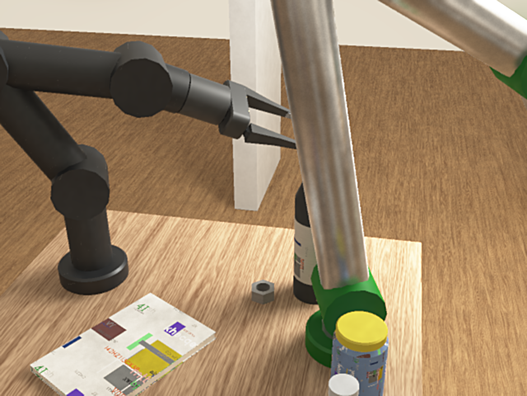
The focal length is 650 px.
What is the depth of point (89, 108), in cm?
392.6
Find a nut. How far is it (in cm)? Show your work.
Pixel: (263, 291)
Endpoints: (252, 292), (273, 292)
Span in pixels = 273 - 252 = 21 px
Physical span ≈ 3.6 cm
Depth = focal length × physical span / span in pixels = 650 × 3.6 / 21 = 111.4 cm
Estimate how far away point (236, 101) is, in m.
1.054
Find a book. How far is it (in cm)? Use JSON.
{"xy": [124, 351], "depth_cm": 97.6}
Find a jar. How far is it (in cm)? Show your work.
Pixel: (361, 351)
Endpoints: (332, 351), (387, 355)
Span in pixels = √((387 - 332)² + (355 - 351)²) = 55 px
Physical span ≈ 6.8 cm
Depth = focal length × physical span / span in pixels = 650 × 6.8 / 55 = 80.4 cm
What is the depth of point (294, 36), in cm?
73.8
